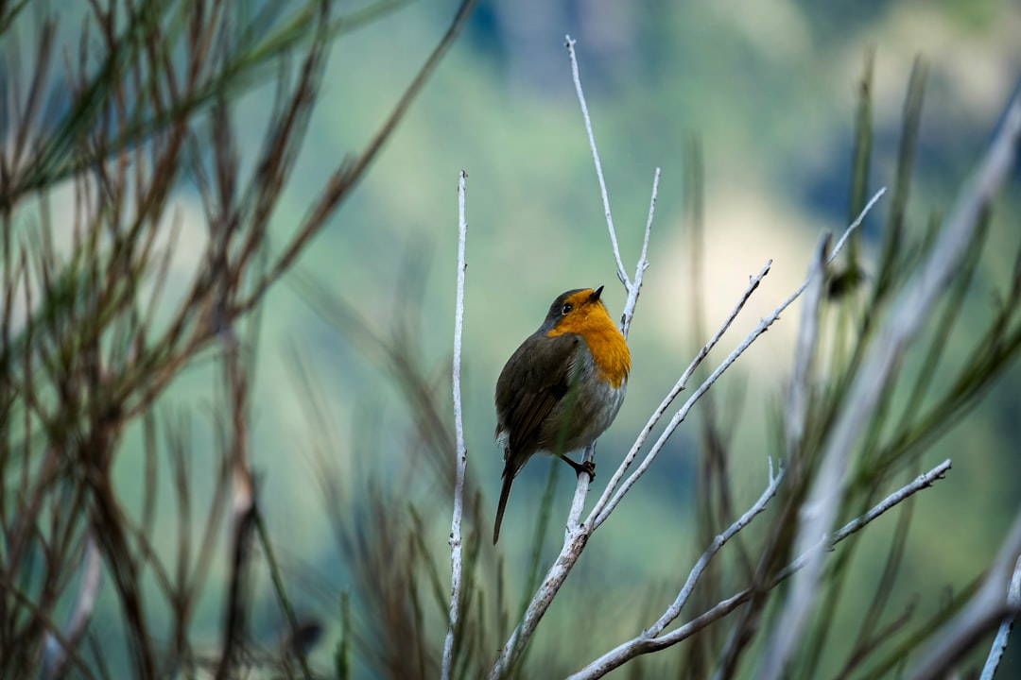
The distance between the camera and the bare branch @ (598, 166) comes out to 61 cm.
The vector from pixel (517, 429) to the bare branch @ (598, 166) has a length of 28 cm.
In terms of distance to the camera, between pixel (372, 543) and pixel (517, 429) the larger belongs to pixel (517, 429).
